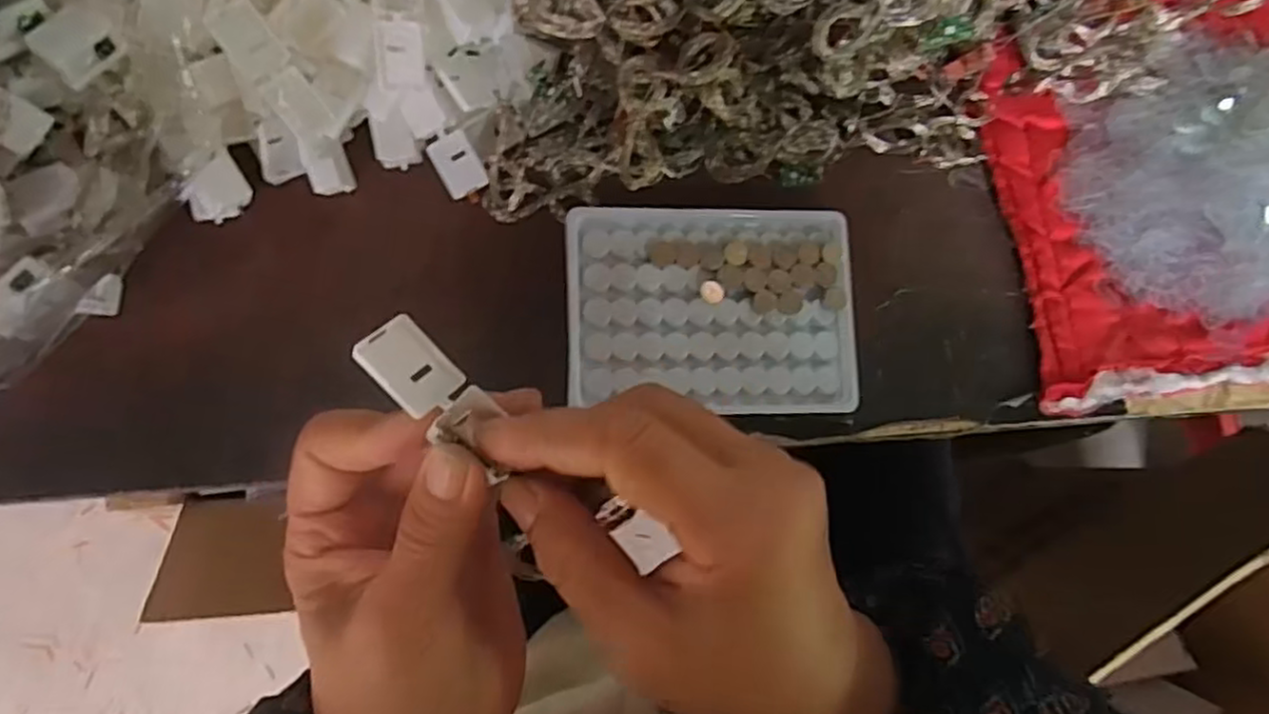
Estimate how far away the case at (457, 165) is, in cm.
33.5
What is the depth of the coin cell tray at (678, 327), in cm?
33.6
